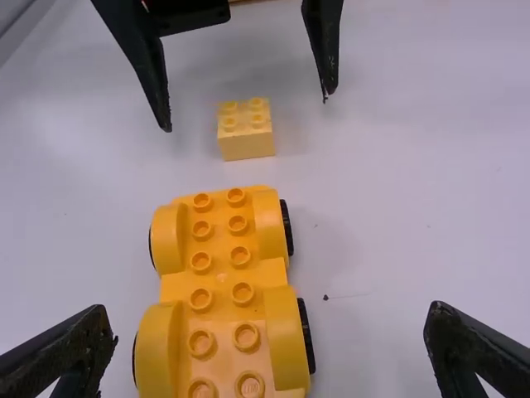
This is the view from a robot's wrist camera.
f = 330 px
To point straight at the block at (245,122), the robot's hand shifts in its camera picture up.
Projected onto the approach axis, the distance from the fingertips to the block at (245,122) comes to 12.4 cm.
To center on the block at (245,122), the arm must translate left.
